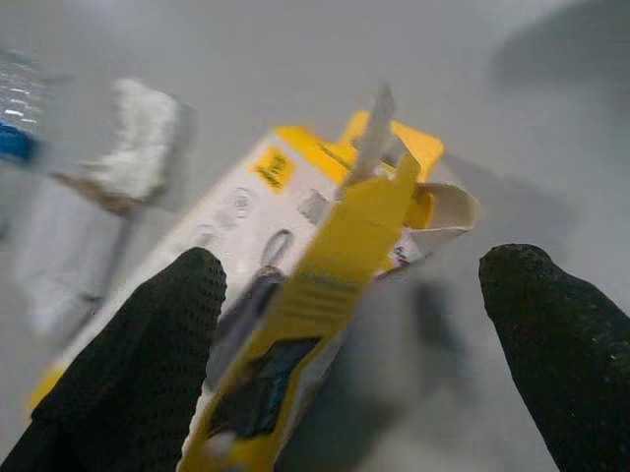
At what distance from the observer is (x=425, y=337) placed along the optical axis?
15.3 cm

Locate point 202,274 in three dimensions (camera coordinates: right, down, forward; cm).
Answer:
(-2.5, 0.9, 8.9)

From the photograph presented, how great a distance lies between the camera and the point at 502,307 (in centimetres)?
9.3

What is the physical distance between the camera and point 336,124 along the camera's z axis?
0.658ft

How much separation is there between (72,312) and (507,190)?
0.245 metres

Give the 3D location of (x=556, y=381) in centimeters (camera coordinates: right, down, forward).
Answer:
(4.3, 2.6, 7.1)

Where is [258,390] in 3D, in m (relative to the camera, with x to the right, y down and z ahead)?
(-0.019, 0.051, 0.132)

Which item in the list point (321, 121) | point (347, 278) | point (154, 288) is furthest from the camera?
point (321, 121)

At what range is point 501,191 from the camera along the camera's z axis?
6.02 inches

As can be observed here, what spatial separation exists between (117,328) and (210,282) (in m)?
0.028

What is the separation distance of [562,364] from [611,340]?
11 mm

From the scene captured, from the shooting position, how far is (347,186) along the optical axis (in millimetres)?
120

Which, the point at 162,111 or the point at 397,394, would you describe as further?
the point at 162,111

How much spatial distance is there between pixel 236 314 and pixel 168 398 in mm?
61

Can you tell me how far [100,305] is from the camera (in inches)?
9.82

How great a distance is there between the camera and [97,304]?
0.816 feet

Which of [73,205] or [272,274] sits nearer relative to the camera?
[272,274]

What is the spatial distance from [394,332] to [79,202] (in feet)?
0.650

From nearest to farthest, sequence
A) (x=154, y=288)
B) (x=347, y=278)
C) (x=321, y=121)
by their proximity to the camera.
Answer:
(x=154, y=288) → (x=347, y=278) → (x=321, y=121)

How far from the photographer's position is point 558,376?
7.0cm

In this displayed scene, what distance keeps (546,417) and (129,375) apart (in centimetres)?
7.4

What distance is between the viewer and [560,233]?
14.0cm

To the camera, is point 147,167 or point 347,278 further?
point 147,167
